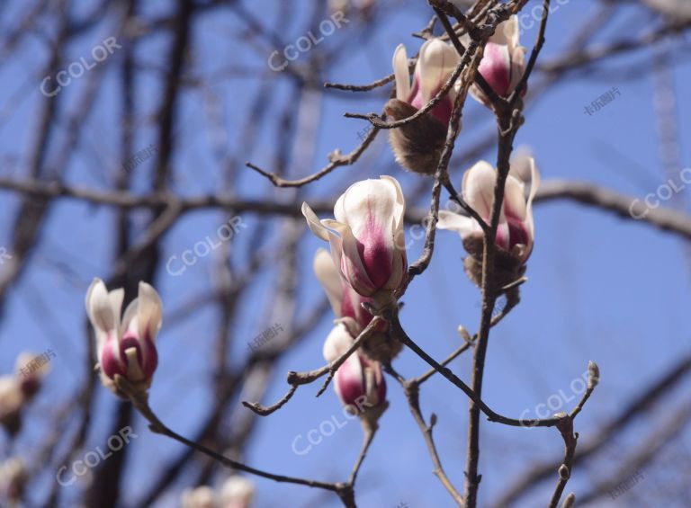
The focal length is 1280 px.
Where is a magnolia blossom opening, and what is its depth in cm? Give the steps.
Position in the image: (367, 236)
Edge pixels: (358, 182), (376, 298)
Apparent size = sqrt((376 - 358)**2 + (298 - 182)**2) = 117 px
Real size ~ 5.8 cm
Depth = focal length * real size / apparent size = 1280 * 5.8 / 117 = 63.5 cm
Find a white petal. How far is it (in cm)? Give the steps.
Position in the image: (531, 197)
Edge pixels: (530, 238), (534, 160)
Apparent size = sqrt((534 - 530)**2 + (238 - 160)**2) = 78 px
Real size ~ 4.2 cm
Depth = focal length * real size / apparent size = 1280 * 4.2 / 78 = 68.9 cm
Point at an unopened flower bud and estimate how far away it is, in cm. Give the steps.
Position in the image: (507, 224)
Edge pixels: (496, 285), (512, 162)
Apparent size = sqrt((512 - 496)**2 + (285 - 162)**2) = 124 px
Real size ~ 6.8 cm
Depth = focal length * real size / apparent size = 1280 * 6.8 / 124 = 70.2 cm
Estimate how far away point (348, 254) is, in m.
0.625
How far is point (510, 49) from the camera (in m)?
0.690
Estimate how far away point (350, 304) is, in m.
0.715
